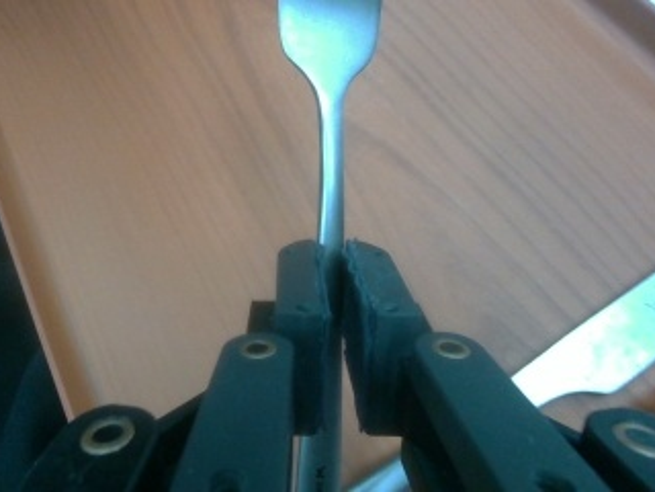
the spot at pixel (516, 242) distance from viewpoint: 0.168 m.
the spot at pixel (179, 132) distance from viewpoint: 0.200 m.
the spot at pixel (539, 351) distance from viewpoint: 0.157 m.
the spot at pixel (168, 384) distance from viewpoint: 0.170 m.
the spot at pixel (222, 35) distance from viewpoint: 0.211 m.
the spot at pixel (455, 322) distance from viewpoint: 0.163 m.
